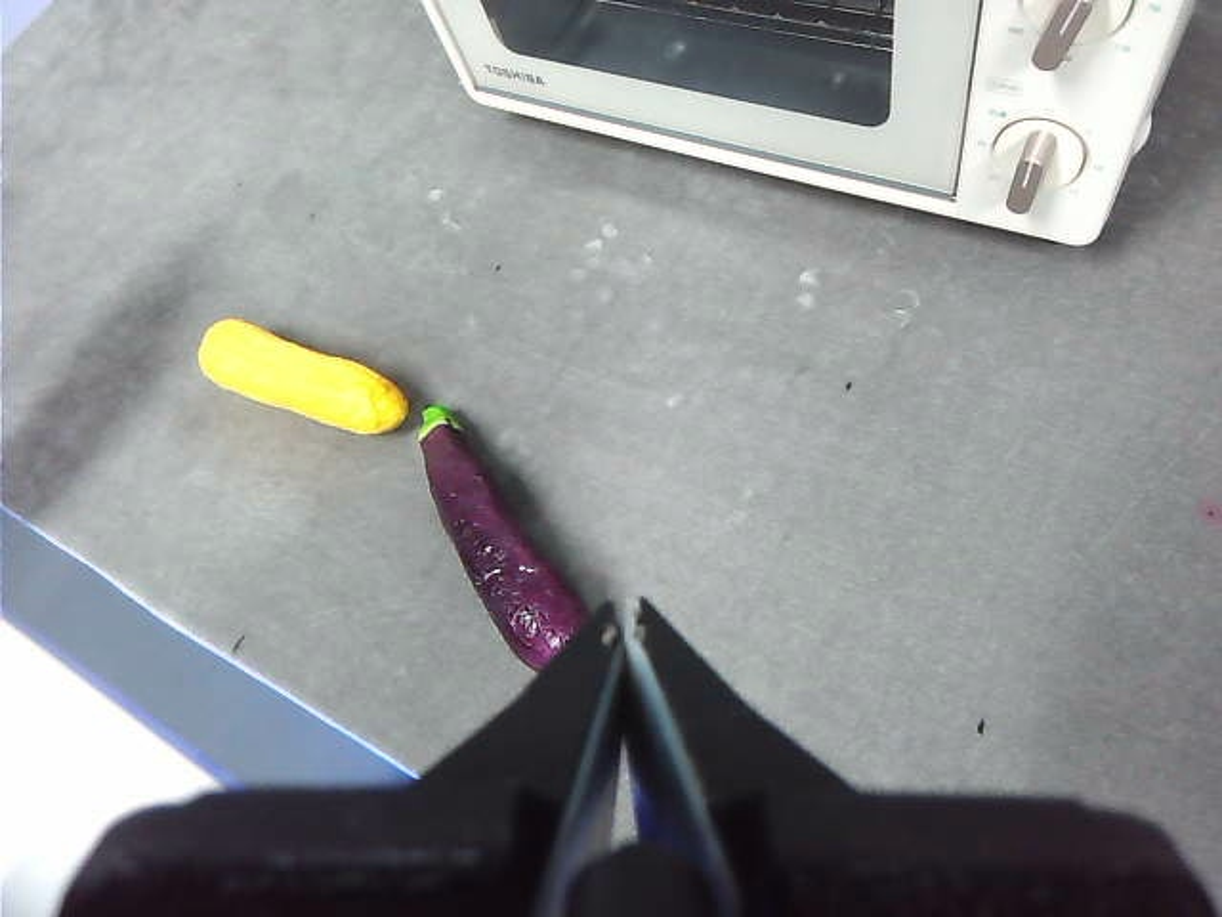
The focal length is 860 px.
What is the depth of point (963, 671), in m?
0.35
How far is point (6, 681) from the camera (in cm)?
46.3
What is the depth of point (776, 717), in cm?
36.4
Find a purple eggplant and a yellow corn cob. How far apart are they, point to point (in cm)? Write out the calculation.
Purple eggplant: at (493, 545), depth: about 38.7 cm
Yellow corn cob: at (302, 375), depth: about 45.8 cm
Gap across the image: about 13.9 cm
Depth gap = 45.8 - 38.7 = 7.1 cm
Total distance = sqrt(gap across the image^2 + depth gap^2) = sqrt(13.9^2 + 7.1^2) = 15.6 cm
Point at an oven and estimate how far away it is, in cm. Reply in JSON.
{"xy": [946, 125], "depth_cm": 37.5}
